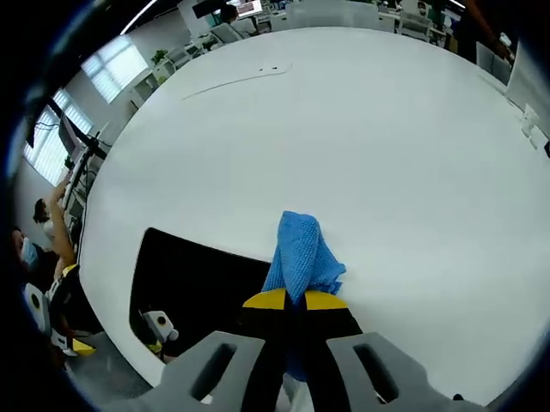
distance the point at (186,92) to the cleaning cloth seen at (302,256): 52.6 cm
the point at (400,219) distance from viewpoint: 13.3 cm
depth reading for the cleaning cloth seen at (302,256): 10.4 cm
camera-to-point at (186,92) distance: 37.1 cm
